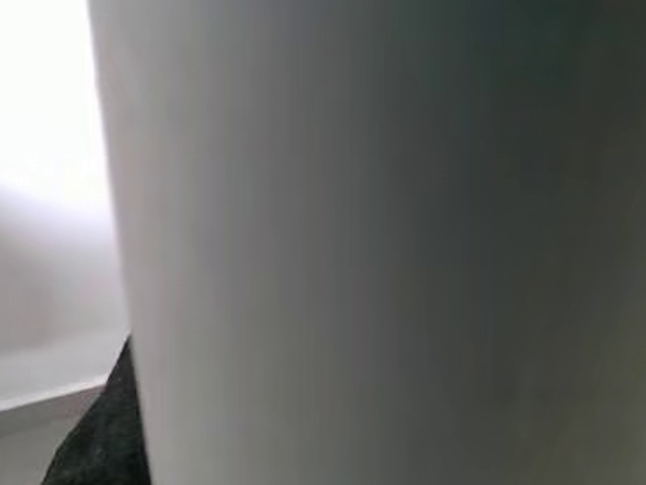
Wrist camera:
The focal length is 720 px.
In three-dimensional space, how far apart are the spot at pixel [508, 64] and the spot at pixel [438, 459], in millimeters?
31 mm

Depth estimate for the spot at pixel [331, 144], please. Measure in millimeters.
50 mm

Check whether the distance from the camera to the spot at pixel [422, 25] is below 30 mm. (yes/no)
no

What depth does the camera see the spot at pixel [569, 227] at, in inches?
2.0 in

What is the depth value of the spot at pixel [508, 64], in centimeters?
4.7 cm

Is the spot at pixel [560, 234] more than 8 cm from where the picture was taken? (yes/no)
no

